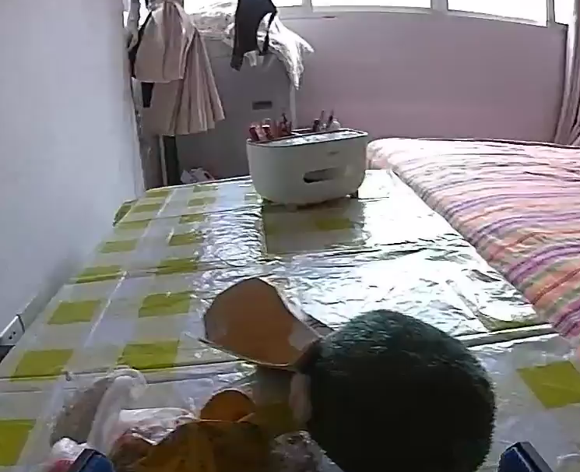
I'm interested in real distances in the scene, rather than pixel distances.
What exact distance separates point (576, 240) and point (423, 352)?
52.0 centimetres

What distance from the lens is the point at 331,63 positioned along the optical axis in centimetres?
260.5

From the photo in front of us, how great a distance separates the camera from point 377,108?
2.69 meters

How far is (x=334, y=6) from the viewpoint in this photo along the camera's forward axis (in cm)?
251.1

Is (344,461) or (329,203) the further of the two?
(329,203)

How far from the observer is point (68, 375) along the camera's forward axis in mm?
386

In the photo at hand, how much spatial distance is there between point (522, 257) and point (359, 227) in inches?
9.66

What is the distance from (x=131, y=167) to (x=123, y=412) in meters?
1.39

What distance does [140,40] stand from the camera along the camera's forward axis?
1.56 meters

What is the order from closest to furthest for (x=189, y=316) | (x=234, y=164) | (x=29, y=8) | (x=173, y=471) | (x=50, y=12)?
(x=173, y=471) < (x=189, y=316) < (x=29, y=8) < (x=50, y=12) < (x=234, y=164)

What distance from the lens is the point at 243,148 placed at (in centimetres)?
218.4

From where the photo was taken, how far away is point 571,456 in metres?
0.25

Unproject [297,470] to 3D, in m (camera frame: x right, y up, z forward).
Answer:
(0.003, -0.121, 0.228)

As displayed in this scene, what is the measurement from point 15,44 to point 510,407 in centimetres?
100.5

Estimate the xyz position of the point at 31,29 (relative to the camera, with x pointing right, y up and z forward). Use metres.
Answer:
(-0.549, 0.467, 0.856)

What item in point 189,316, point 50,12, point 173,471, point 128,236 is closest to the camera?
point 173,471

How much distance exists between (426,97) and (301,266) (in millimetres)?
2387

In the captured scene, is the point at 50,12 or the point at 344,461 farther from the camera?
the point at 50,12

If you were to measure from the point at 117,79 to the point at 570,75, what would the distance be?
2.54 metres

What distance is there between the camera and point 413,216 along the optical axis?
75.5cm

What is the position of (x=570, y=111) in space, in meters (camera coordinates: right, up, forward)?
(1.717, 0.843, 2.555)

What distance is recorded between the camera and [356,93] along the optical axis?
2.66 m

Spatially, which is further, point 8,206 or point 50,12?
point 50,12
